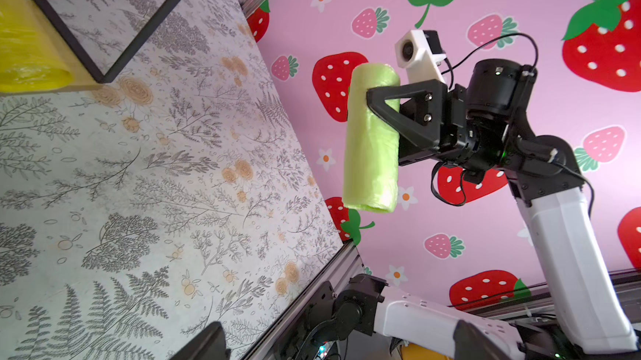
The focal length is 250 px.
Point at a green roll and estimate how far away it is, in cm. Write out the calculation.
Position in the image: (371, 136)
Endpoints: (368, 211), (377, 63)
Apparent span = sqrt((377 - 368)^2 + (211 - 63)^2) = 148 px
Actual span: about 14.1 cm
Distance from the camera = focal length * actual span / apparent span = 250 * 14.1 / 148 = 23.8 cm
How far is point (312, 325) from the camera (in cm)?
42.5
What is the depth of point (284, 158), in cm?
58.2
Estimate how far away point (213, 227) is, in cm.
35.9
